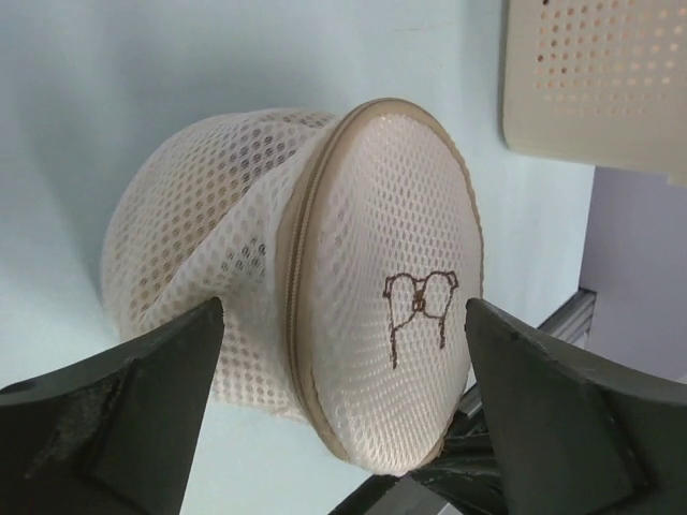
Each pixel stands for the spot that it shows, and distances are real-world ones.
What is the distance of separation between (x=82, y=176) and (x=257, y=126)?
0.085 metres

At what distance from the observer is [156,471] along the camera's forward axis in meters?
0.096

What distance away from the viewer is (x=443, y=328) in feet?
0.624

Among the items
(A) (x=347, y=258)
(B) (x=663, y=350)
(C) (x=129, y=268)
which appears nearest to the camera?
(A) (x=347, y=258)

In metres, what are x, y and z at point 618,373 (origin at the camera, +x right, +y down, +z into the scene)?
(0.053, 0.024, 0.080)

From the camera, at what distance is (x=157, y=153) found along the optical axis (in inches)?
7.50

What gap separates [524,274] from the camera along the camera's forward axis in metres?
0.520

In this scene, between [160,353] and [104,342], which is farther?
[104,342]

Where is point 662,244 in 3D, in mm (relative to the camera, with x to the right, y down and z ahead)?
(470, -11, 612)

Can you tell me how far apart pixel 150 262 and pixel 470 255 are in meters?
0.141

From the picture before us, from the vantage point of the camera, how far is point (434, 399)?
7.47 inches

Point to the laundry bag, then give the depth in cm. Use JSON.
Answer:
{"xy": [365, 268], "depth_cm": 14.7}

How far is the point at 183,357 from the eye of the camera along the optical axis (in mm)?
112

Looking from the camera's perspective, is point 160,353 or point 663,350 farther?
point 663,350

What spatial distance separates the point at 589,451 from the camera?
73mm

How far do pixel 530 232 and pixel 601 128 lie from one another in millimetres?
185

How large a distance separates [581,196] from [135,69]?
1.887ft

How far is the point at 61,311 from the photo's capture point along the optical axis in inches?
7.42
